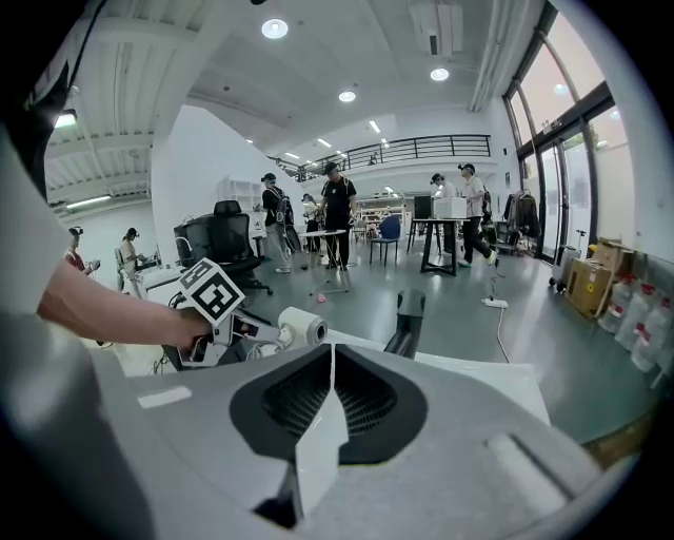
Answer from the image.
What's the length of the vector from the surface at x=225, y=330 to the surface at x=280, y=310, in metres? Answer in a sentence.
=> Measured in 3D, the distance from the surface at x=225, y=330 to the surface at x=280, y=310 is 1.27 metres.
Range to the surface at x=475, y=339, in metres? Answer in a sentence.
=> The depth of the surface at x=475, y=339 is 0.79 metres.
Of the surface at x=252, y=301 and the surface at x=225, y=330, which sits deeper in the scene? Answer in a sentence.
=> Depth comparison of the surface at x=252, y=301 and the surface at x=225, y=330: the farther is the surface at x=252, y=301.
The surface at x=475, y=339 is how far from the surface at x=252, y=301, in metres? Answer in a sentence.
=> The distance separating the surface at x=252, y=301 and the surface at x=475, y=339 is roughly 1.99 metres.
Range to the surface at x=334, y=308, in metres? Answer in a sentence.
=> From the viewpoint of this photo, the surface at x=334, y=308 is 1.37 metres away.
